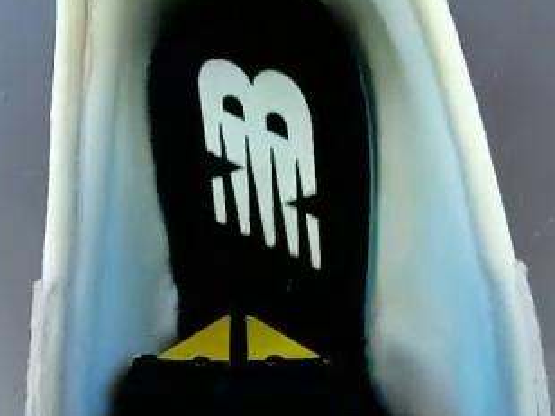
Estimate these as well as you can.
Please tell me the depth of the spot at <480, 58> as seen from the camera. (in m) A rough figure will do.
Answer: 0.13
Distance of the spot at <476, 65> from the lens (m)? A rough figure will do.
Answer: 0.13
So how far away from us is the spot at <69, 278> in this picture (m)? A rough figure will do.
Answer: 0.06
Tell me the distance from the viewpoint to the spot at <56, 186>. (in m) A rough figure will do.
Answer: 0.07
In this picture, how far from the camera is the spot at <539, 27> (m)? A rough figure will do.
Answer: 0.13
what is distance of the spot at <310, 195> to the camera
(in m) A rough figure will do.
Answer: 0.10
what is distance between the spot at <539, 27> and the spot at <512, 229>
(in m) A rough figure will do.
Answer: 0.09
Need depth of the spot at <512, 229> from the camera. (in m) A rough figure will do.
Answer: 0.14
